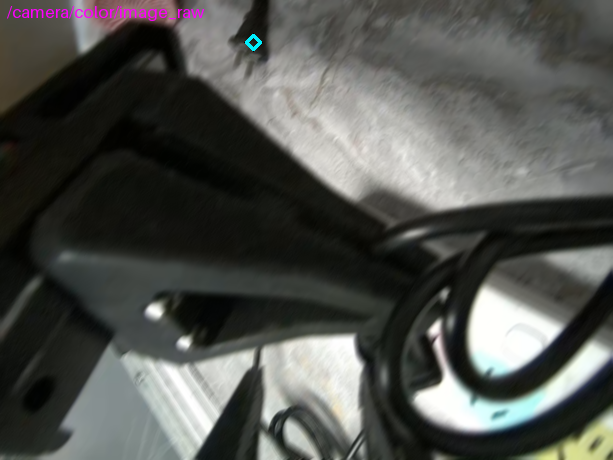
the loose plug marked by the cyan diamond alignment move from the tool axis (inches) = left 1.9, up 3.5
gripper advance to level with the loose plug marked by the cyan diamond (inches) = 7.6
